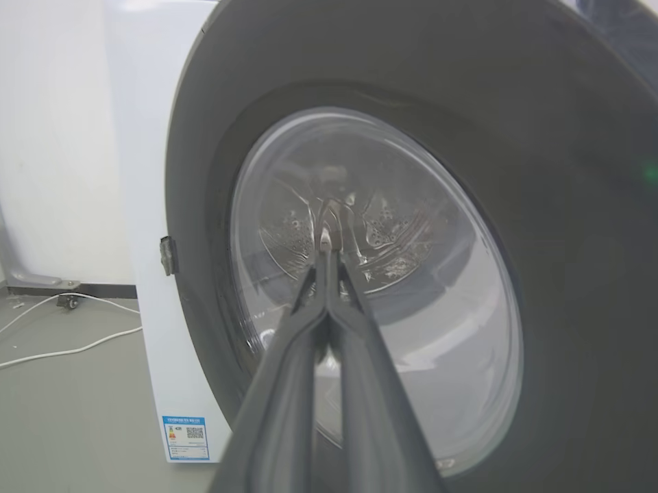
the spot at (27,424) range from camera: 696 mm
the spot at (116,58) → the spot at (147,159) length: 109 mm
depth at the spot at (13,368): 839 mm
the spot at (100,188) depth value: 985 mm
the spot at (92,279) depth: 1107 mm
